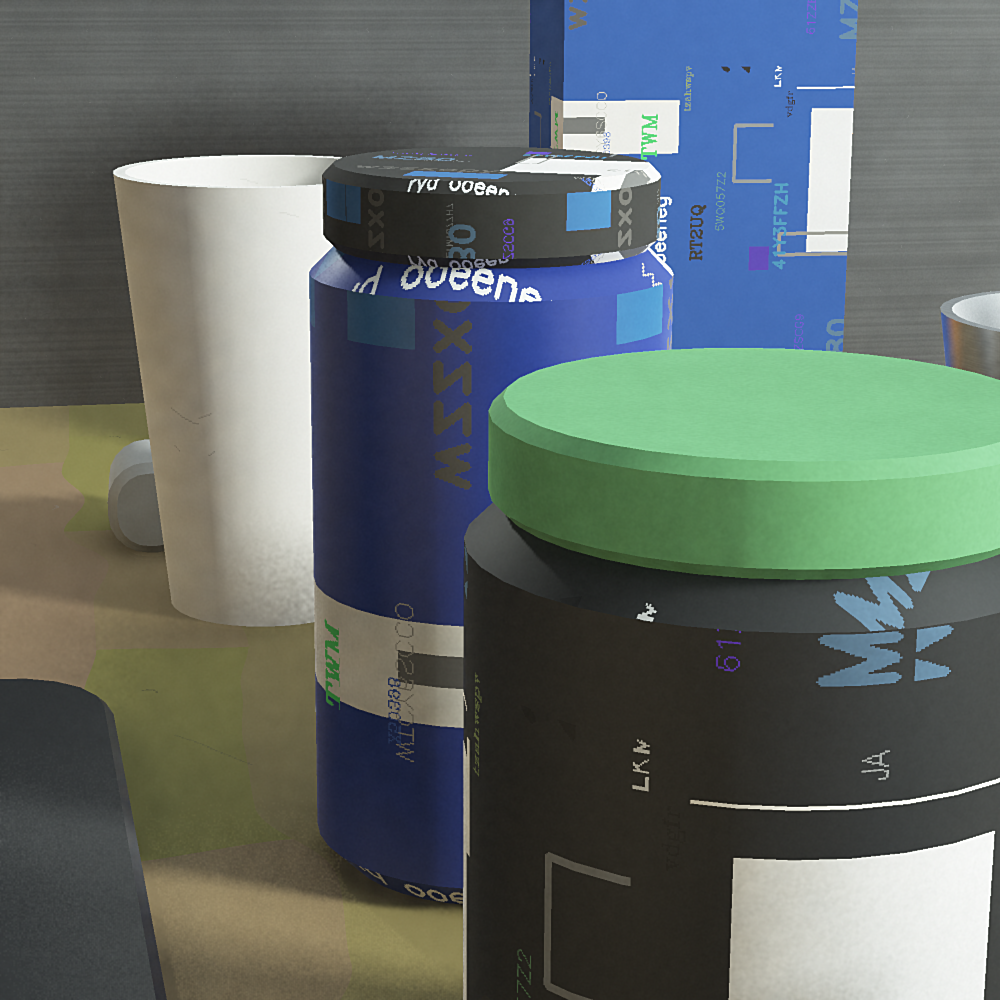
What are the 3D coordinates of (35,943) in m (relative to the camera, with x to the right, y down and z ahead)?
(-0.079, 0.075, 0.389)

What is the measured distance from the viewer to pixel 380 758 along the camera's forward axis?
0.421 meters

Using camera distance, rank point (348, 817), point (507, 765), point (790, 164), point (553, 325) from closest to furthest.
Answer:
point (507, 765) → point (553, 325) → point (348, 817) → point (790, 164)

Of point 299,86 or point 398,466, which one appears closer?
point 398,466

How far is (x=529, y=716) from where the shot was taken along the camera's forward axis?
0.970 ft

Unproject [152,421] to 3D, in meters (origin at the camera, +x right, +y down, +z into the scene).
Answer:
(-0.090, -0.020, 0.591)

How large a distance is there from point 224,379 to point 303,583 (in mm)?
58

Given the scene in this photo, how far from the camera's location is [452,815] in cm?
41.8

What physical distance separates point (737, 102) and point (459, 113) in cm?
21.9

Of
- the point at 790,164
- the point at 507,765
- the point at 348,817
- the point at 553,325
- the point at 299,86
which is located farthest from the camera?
the point at 299,86

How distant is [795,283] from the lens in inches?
30.72

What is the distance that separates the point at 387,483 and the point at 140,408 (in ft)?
1.488

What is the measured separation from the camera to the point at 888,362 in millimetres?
336

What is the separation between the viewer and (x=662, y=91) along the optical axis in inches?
29.79

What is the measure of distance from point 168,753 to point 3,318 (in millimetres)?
475

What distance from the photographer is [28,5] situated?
91.3 cm

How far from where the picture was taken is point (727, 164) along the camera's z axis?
0.766 m

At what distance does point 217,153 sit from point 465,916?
25.88 inches

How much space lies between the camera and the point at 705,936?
288 millimetres

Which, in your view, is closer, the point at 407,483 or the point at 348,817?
the point at 407,483

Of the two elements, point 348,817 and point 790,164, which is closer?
point 348,817

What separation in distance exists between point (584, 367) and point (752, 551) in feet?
0.204

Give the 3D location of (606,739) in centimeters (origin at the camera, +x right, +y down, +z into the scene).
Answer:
(1.3, 3.0, 28.7)
